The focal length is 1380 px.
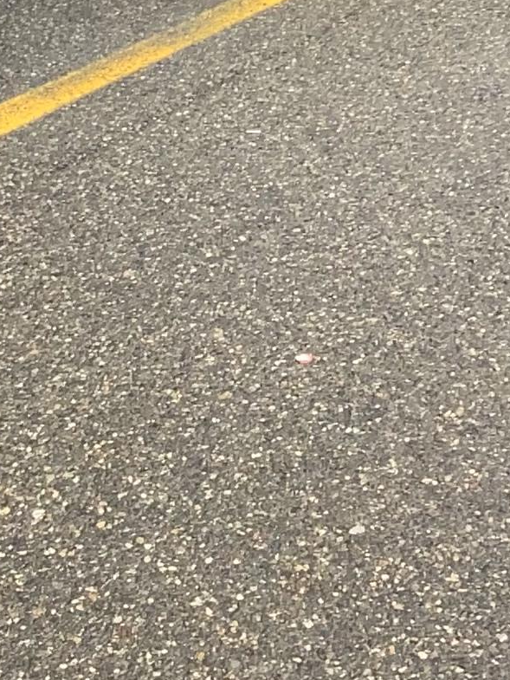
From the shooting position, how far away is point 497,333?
109 inches

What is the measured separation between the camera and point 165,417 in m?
2.52

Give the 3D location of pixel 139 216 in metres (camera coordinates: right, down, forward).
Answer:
(-0.26, -0.28, 3.17)

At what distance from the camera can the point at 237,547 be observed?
7.25ft

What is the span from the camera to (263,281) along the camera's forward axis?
2.93 m

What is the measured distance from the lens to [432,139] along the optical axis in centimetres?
352

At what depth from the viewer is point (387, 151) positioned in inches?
136

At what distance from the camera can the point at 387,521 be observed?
2.27m

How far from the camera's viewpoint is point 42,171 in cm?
337

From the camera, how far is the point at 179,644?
6.66 feet
